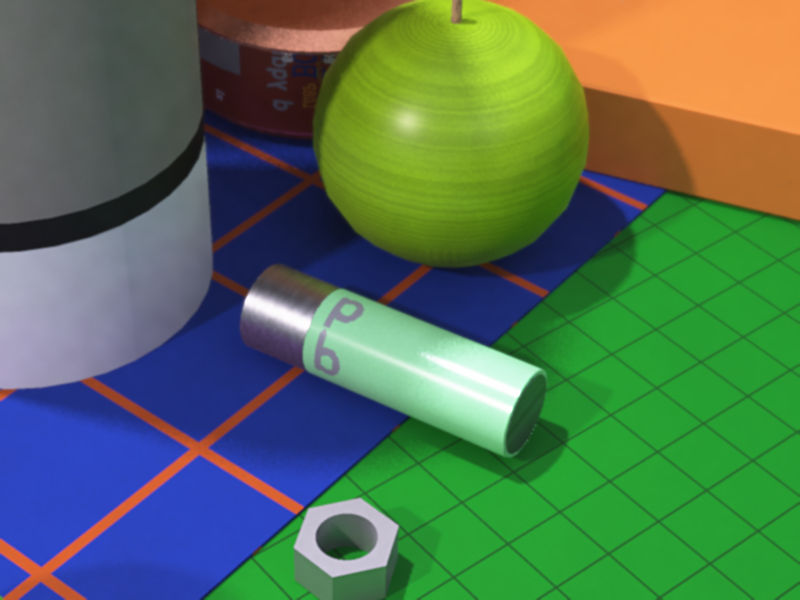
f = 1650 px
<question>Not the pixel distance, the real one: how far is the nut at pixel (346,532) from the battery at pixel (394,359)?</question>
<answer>~4.2 centimeters</answer>
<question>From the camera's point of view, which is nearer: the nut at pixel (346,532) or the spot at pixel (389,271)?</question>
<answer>the nut at pixel (346,532)</answer>
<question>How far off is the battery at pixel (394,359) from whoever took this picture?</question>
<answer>~36.5 centimeters</answer>
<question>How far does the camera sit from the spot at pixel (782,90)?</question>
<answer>~43.6 centimeters</answer>
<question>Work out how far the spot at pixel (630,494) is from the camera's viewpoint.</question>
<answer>~36.2 centimeters</answer>
